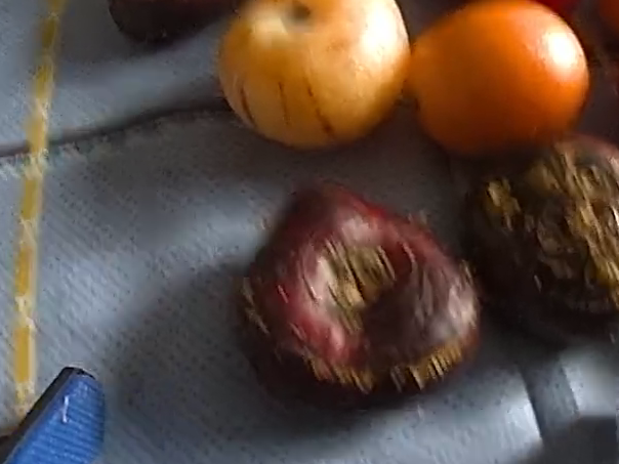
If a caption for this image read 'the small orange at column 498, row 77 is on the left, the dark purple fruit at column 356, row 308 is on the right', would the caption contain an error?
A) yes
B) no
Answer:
A)
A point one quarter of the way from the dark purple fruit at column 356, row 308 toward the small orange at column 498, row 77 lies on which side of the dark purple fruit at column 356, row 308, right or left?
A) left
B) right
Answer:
B)
